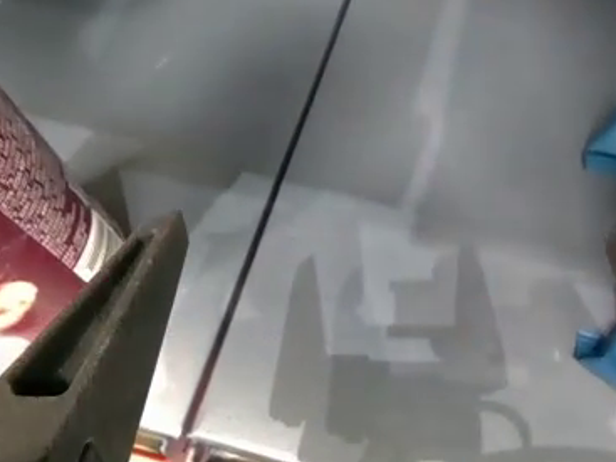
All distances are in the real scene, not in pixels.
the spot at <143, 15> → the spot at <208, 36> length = 4.4 cm
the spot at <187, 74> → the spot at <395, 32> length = 12.6 cm
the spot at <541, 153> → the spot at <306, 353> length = 16.6 cm
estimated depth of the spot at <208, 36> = 34.0 cm
